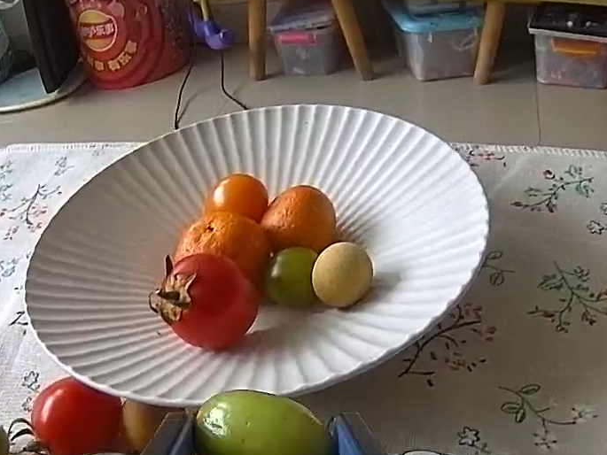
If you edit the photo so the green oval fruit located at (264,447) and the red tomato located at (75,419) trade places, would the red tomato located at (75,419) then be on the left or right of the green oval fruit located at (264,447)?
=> Right
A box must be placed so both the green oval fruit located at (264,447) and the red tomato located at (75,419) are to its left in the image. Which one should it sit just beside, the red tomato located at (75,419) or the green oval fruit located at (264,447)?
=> The green oval fruit
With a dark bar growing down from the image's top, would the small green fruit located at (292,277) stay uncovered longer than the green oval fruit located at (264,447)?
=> No
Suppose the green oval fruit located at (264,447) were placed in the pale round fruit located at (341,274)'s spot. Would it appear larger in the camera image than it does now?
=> No
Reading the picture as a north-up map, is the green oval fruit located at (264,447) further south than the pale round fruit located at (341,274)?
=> Yes
